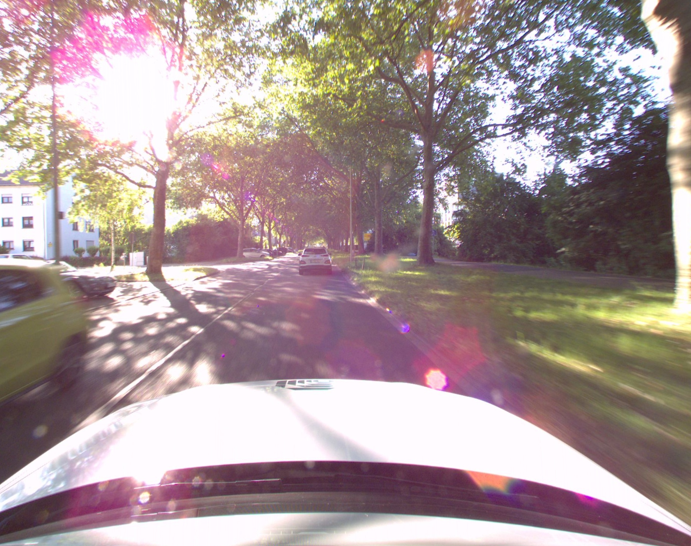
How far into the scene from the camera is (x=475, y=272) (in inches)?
597

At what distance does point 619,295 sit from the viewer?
7693mm

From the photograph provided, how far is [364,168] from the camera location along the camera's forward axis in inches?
1329

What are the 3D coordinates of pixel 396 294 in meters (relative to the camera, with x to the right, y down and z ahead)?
(1.29, 0.56, 9.91)

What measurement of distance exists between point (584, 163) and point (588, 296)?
9707mm

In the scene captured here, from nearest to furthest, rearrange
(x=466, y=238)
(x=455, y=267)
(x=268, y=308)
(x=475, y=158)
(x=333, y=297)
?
(x=268, y=308) < (x=333, y=297) < (x=455, y=267) < (x=475, y=158) < (x=466, y=238)

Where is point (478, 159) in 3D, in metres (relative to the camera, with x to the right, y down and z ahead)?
(8.18, -7.12, 23.41)

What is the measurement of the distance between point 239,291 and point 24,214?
45.0 metres

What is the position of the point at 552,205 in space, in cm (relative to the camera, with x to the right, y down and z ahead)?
(942, -313, 1780)

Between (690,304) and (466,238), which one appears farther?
(466,238)

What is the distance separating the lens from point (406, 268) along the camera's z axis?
19.4 meters

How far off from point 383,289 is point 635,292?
222 inches

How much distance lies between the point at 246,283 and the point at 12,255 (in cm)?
1149

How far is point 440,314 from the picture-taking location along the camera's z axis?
6843 millimetres

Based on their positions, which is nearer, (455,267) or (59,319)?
(59,319)

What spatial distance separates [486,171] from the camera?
22.7 metres

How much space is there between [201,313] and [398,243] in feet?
142

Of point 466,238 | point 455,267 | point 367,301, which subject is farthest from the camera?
point 466,238

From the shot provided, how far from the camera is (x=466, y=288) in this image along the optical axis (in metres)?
10.7

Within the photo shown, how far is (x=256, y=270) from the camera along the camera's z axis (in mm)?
22788

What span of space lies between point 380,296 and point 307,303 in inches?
76.4

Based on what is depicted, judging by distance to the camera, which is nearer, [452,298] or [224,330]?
[224,330]

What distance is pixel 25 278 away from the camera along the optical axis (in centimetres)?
326
